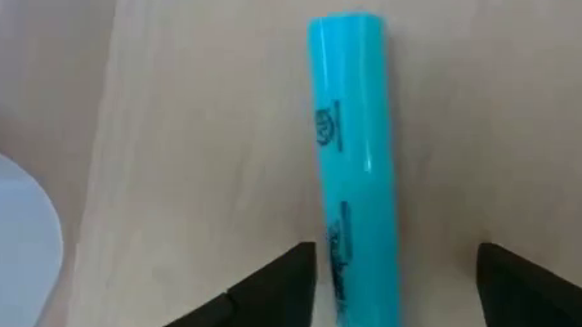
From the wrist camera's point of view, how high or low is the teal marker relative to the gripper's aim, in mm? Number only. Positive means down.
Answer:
-20
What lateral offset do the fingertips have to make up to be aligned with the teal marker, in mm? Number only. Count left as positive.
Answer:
9
